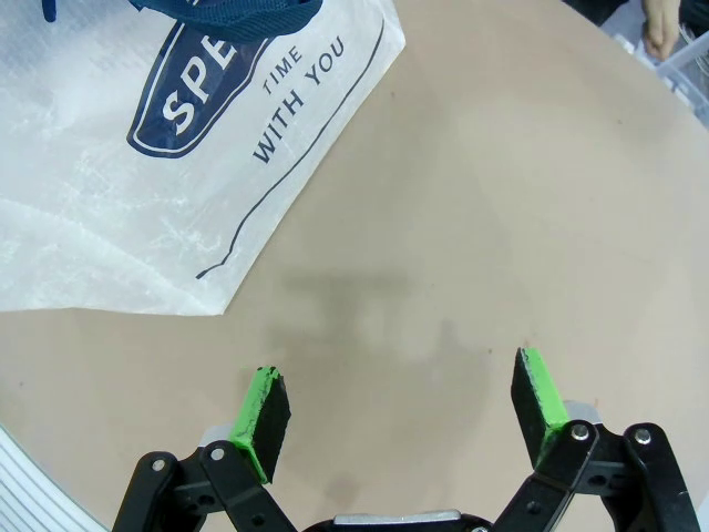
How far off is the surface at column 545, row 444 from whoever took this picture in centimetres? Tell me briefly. 9.4 centimetres or so.
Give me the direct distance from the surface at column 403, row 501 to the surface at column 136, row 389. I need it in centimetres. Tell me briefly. ~20.7 centimetres
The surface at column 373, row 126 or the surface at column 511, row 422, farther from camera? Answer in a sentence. The surface at column 373, row 126 is further.
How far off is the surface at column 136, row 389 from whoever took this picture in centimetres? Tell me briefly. 26.3 centimetres, roughly.
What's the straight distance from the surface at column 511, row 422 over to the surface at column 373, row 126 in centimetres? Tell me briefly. Estimated: 23.6 centimetres.
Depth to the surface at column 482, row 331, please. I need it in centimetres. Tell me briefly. Looks like 26.3 centimetres.
